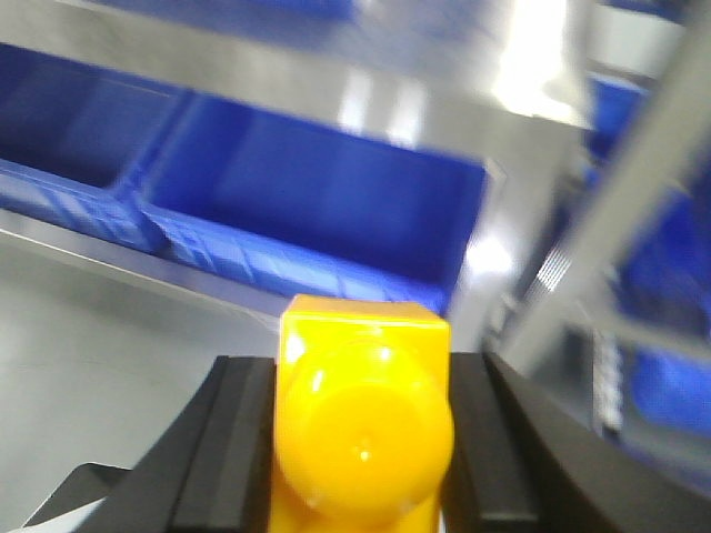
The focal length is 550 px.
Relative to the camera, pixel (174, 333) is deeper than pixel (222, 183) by 9.7 inches.
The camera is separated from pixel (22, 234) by 33.2 inches.
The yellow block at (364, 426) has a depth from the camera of 3.4 inches.
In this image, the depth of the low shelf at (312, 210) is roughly 33.2 inches.
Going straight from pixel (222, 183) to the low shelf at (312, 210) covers 5.8 inches.
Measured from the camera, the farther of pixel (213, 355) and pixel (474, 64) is pixel (213, 355).
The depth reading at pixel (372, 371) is 3.6 inches.
